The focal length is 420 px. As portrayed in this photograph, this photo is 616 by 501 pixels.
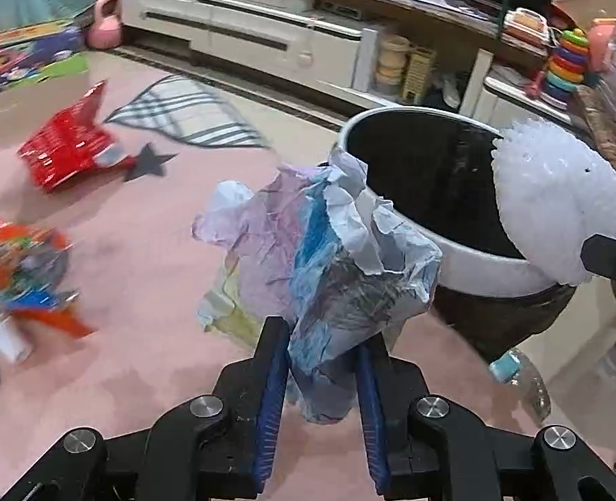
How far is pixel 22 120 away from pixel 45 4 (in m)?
1.550

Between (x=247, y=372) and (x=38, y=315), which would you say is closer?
(x=247, y=372)

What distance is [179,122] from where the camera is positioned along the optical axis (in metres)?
0.331

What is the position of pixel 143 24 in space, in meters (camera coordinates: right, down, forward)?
(-0.716, -0.955, 1.529)

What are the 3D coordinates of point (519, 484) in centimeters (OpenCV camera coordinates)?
(3.9, 4.5, 6.3)

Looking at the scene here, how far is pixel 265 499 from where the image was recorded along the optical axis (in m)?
0.150

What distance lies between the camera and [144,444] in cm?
7.3

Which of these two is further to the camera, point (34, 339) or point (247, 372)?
point (34, 339)

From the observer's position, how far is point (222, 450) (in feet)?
0.234

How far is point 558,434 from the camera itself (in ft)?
0.213

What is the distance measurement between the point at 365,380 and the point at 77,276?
185 mm

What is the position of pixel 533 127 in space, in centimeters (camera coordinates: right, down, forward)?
(10.6, -5.7, 17.3)

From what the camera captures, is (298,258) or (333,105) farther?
(333,105)

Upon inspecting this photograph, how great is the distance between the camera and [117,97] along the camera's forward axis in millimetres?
353

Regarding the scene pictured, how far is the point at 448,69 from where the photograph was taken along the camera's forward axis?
1.280m

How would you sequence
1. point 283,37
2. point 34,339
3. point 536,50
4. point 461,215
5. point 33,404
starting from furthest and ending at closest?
point 283,37
point 536,50
point 461,215
point 34,339
point 33,404

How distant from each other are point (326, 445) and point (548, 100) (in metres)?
1.199

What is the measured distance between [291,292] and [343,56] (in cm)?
130.9

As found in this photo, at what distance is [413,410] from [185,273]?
0.174 meters

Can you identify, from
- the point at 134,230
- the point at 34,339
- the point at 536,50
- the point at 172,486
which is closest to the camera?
the point at 172,486

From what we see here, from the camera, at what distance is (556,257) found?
0.178 m

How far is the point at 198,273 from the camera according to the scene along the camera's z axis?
228 mm

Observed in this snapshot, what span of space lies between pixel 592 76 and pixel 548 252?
1128mm
